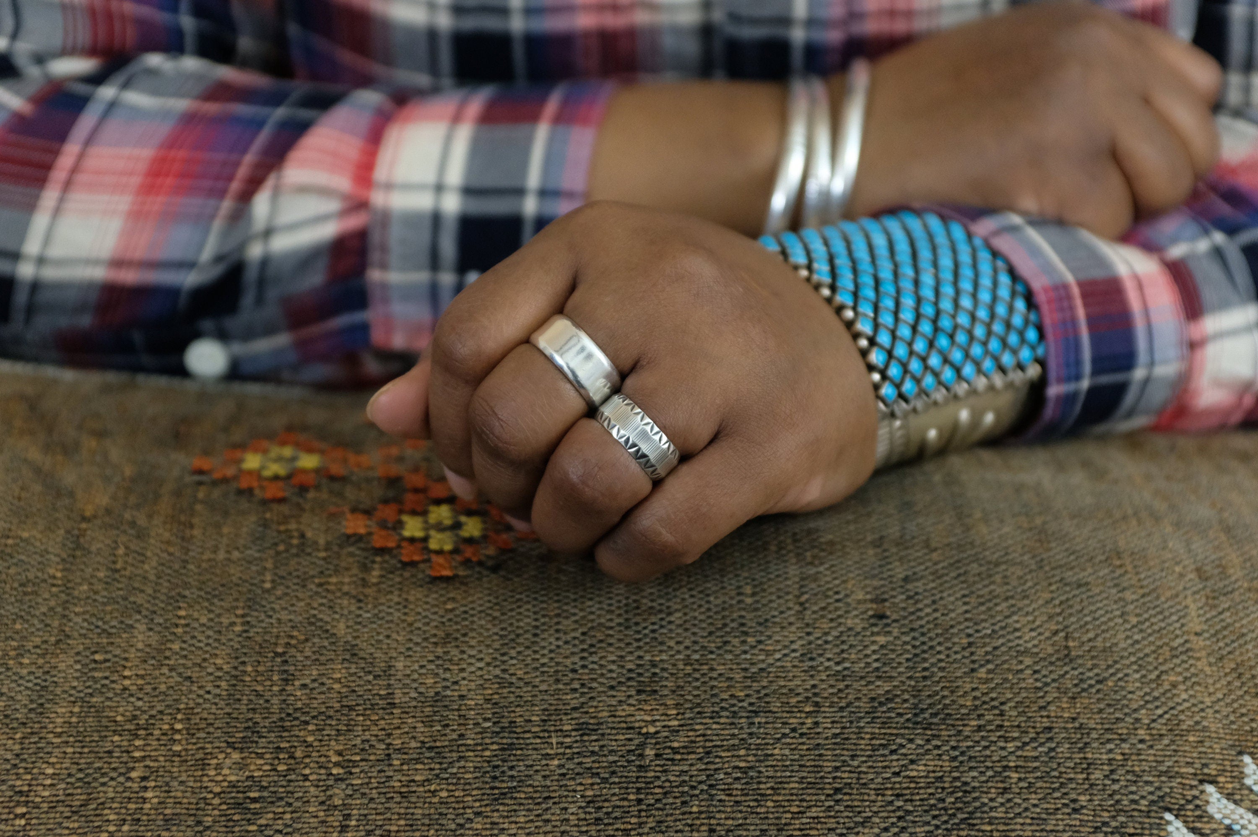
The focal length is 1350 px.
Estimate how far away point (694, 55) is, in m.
0.47
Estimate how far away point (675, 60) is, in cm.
46.5
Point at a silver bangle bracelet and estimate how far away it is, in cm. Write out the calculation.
Position in the image: (849, 136)
Endpoints: (835, 219), (862, 58)
Apparent size = √((862 − 835)² + (219 − 58)²) = 163 px
Physical size ≈ 5.0 cm
Distance = focal length × physical size / apparent size = 1350 × 5.0 / 163 = 41.4 cm
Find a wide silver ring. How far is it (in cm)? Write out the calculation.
Position in the image: (578, 359)
Endpoints: (546, 321), (610, 397)
Apparent size = √((610 − 546)² + (397 − 321)²) = 99 px
Physical size ≈ 2.2 cm
Distance = focal length × physical size / apparent size = 1350 × 2.2 / 99 = 30.0 cm
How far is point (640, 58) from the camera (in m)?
0.46
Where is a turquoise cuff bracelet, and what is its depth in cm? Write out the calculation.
Position in the image: (926, 326)
Endpoints: (843, 223), (1007, 432)
Apparent size = √((1007 − 843)² + (432 − 223)²) = 266 px
Physical size ≈ 7.0 cm
Distance = focal length × physical size / apparent size = 1350 × 7.0 / 266 = 35.5 cm
